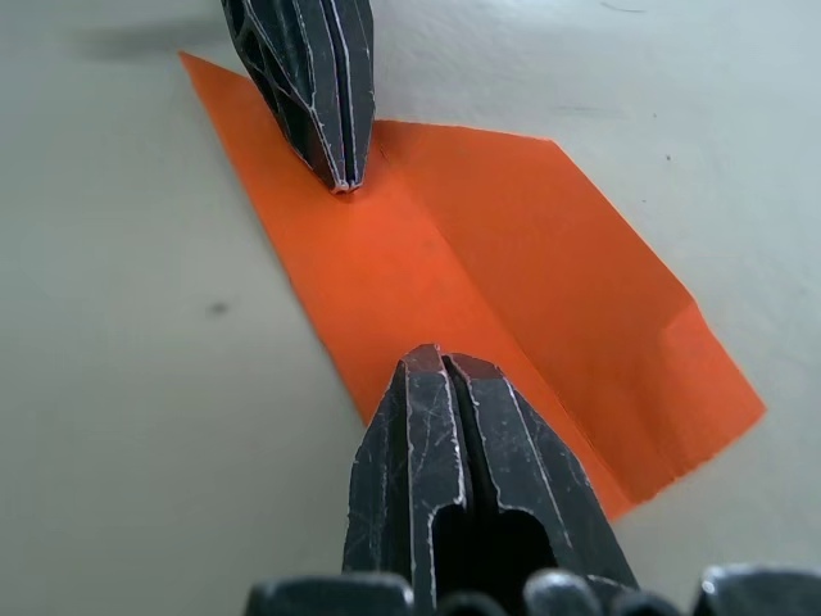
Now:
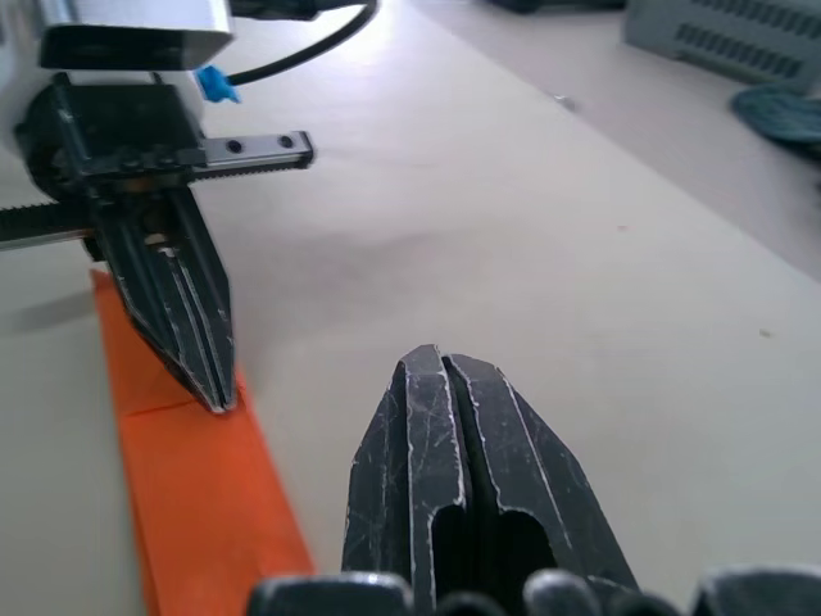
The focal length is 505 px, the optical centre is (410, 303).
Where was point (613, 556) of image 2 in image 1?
on the gripper
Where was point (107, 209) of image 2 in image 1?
out of view
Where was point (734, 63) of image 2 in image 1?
out of view
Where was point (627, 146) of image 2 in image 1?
out of view
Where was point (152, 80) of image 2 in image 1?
out of view
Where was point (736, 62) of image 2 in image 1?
out of view
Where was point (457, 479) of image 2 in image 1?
on the gripper
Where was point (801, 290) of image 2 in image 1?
out of view
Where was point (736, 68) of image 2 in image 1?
out of view
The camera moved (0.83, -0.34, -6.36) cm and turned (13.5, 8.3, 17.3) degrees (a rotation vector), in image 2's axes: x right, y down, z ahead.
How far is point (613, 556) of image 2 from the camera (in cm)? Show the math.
Same point in image 1: it moves with the camera, so can't triangulate
Estimated depth ≈ 5.7 cm
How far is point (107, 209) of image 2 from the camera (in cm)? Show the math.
Same point in image 1: out of view, so can't triangulate
Estimated depth ≈ 15.7 cm
